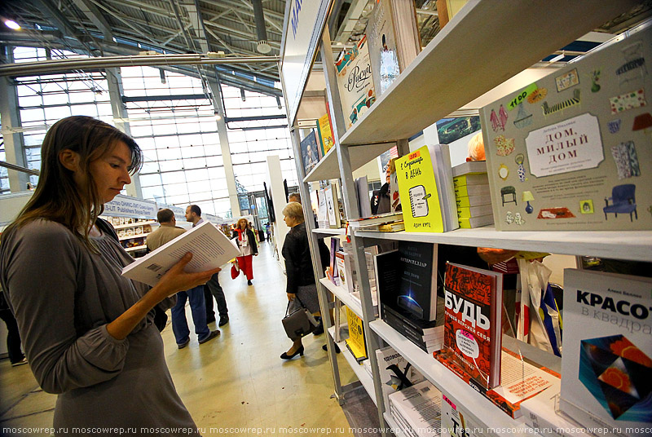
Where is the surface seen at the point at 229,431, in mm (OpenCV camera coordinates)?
(-732, 1616, 1950)

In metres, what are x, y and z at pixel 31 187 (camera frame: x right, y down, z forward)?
(-5.88, -0.61, 5.13)

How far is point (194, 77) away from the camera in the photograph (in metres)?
15.1

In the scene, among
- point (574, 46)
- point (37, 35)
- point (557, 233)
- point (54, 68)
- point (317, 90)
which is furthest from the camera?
point (37, 35)

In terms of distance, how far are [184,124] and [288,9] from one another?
16169 mm

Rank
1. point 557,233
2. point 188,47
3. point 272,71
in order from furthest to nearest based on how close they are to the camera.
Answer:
1. point 272,71
2. point 188,47
3. point 557,233

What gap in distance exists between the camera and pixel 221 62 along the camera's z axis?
2658 millimetres

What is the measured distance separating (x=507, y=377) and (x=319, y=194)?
4.72 feet

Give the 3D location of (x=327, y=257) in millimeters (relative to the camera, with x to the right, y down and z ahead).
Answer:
(12, 392, 2607)

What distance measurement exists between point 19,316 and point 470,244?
1.27 metres

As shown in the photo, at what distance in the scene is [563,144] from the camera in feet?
1.57

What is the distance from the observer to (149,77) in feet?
46.9

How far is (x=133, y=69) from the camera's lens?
1385cm

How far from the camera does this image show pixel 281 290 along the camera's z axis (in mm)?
5344

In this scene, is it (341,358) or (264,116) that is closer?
(341,358)

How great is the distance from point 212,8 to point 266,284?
1103 cm

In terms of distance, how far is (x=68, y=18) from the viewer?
9.73 meters

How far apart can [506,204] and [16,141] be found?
17875mm

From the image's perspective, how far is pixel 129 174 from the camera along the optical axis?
1156 millimetres

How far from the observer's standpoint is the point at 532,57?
2.32ft

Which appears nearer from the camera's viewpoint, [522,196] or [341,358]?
[522,196]

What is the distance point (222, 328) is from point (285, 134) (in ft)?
49.2
